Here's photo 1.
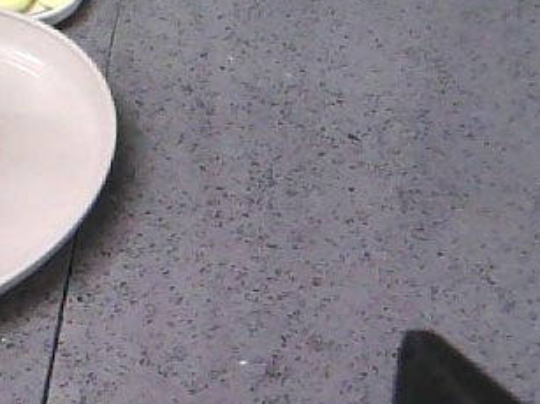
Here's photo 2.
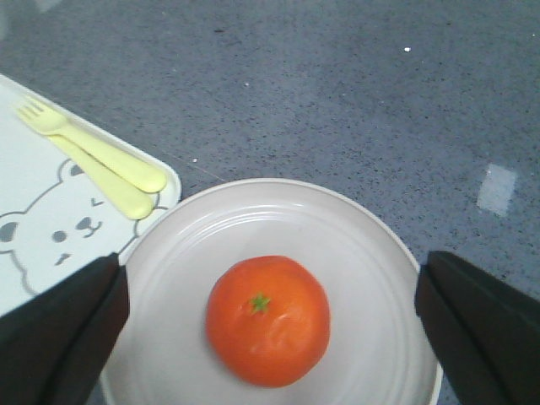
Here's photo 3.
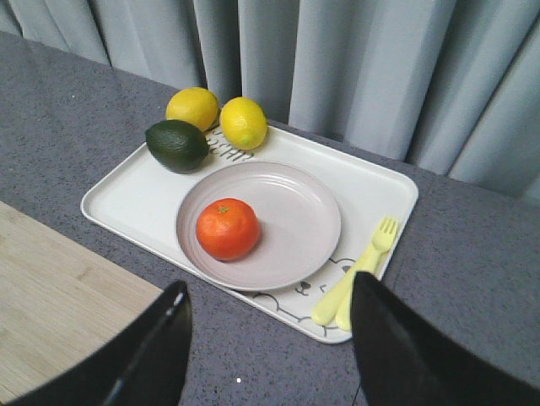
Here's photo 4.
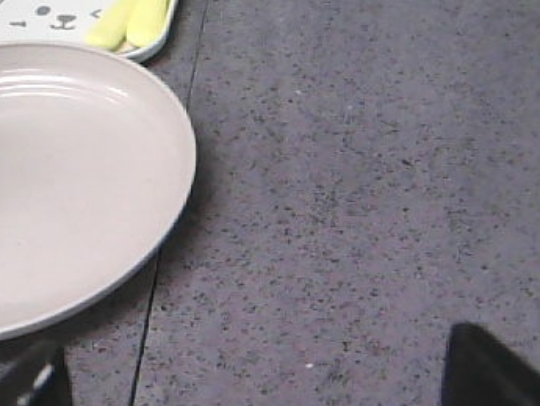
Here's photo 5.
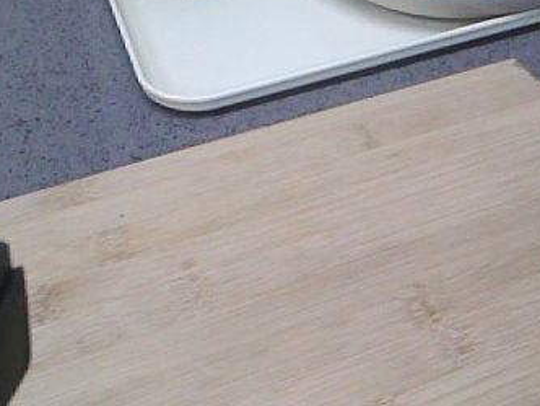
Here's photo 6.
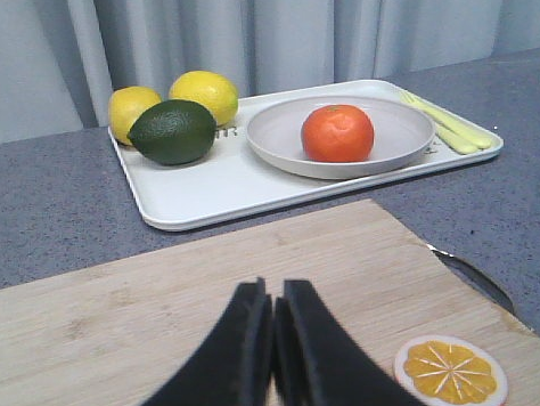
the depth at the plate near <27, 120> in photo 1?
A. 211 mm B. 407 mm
B

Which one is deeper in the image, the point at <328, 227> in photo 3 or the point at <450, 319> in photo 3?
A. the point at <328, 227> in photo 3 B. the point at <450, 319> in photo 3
A

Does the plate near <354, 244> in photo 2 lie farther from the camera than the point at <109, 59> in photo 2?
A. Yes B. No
B

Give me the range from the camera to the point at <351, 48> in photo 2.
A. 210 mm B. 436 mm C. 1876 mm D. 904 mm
B

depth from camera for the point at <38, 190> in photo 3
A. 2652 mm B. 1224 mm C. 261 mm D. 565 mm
D

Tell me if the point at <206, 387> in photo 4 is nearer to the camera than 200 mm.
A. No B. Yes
A

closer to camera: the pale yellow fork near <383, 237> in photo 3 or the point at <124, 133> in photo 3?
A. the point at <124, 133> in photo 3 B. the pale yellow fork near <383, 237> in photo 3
B

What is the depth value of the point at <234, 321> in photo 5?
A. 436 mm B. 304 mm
B

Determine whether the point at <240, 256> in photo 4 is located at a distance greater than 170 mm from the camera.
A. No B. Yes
B

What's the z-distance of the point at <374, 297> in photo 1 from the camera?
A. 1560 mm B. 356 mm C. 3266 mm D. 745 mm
B

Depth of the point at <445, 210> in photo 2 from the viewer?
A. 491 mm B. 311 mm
B

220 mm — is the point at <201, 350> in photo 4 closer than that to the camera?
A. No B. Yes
A

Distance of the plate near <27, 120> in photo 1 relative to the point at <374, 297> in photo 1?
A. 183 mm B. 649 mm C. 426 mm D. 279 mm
A

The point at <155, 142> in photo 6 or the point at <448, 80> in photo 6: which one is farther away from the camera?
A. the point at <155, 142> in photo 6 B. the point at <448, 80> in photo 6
B

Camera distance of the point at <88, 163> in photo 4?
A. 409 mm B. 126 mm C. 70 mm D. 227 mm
A

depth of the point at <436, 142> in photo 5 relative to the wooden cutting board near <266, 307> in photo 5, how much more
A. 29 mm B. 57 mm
B

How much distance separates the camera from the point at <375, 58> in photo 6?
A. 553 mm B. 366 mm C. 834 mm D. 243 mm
C

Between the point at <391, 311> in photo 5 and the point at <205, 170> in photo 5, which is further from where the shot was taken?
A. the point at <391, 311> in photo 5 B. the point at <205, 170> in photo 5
B

